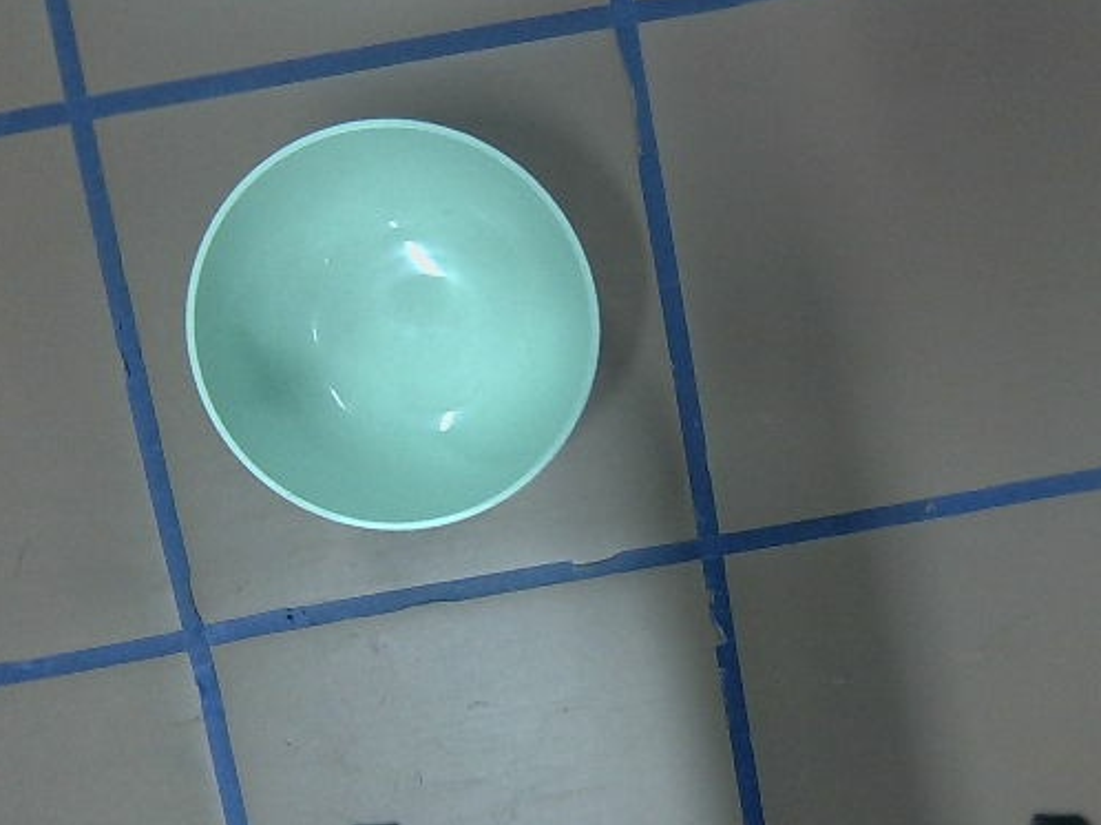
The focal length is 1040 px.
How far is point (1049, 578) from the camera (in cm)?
47.9
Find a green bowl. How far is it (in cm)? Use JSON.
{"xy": [394, 306], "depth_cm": 45.0}
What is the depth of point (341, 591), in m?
0.479
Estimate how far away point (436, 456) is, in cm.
44.6
